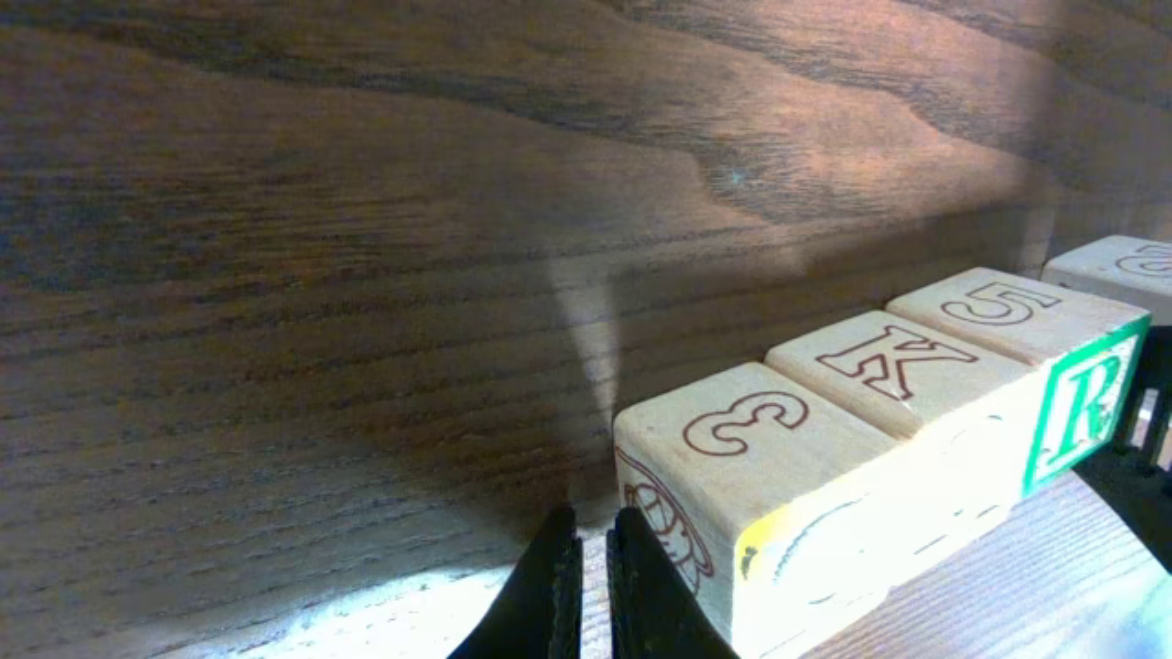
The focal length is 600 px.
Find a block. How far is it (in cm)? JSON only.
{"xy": [1072, 332], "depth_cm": 9.9}
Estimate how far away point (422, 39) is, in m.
0.064
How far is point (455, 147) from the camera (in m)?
0.070
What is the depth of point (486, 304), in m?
0.078
